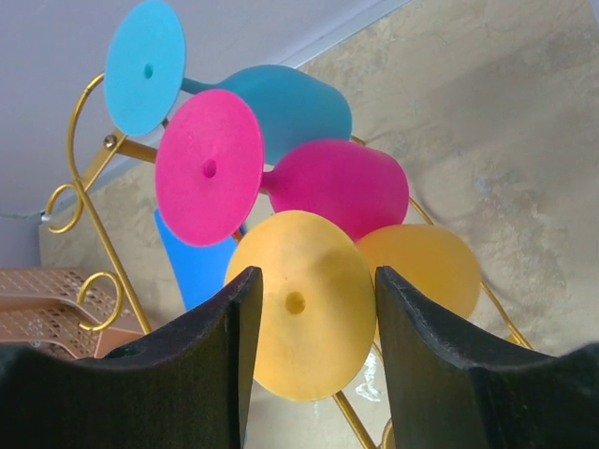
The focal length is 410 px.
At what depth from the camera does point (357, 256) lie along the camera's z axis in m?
0.152

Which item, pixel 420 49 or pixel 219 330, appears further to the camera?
pixel 420 49

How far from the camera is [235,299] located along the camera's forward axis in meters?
0.107

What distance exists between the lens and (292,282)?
154 millimetres

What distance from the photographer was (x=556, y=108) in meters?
0.408

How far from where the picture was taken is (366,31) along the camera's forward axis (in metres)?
0.542

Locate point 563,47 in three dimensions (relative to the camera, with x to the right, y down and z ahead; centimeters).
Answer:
(27.7, -18.6, 41.0)

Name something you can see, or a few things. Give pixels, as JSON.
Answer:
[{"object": "gold wire wine glass rack", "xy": [112, 142]}, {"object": "pink glass", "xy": [335, 187]}, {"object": "cyan glass", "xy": [288, 102]}]

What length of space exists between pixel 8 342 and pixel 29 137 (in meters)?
0.384

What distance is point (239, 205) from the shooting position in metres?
0.187

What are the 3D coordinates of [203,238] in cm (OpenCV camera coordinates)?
(-4.5, 0.6, 19.5)

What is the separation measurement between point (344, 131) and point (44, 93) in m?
0.477

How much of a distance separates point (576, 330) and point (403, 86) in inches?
13.22

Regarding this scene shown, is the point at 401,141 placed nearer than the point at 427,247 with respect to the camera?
No

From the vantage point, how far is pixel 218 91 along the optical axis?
194 millimetres

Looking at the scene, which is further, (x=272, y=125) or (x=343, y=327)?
(x=272, y=125)

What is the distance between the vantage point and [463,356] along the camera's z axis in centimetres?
6.6
